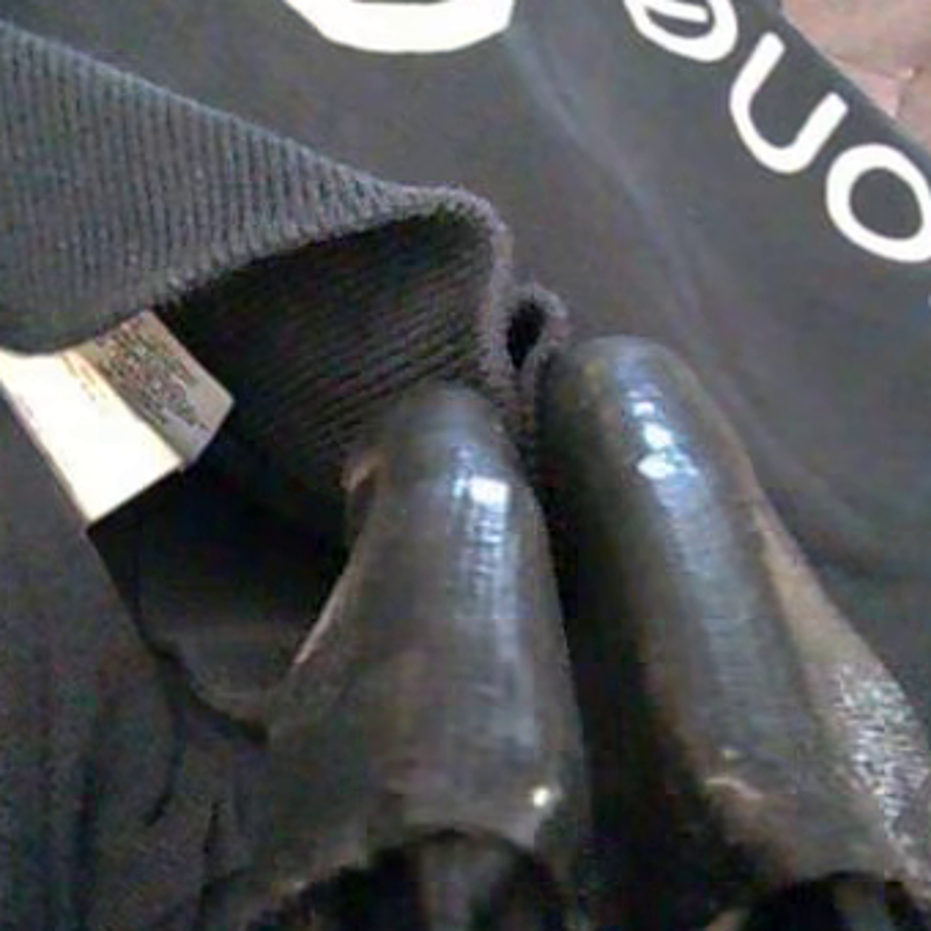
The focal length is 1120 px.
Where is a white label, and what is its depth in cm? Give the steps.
Pixel: (119, 406)
Edges: (32, 435), (177, 340)
Size in the image = √((177 - 32)² + (435 - 340)²) = 173 px
Physical size ≈ 1.5 cm
Depth = focal length × physical size / size in the image = 1120 × 1.5 / 173 = 9.7 cm
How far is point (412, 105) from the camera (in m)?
0.141
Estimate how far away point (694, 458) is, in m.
0.071
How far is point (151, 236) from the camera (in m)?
0.086
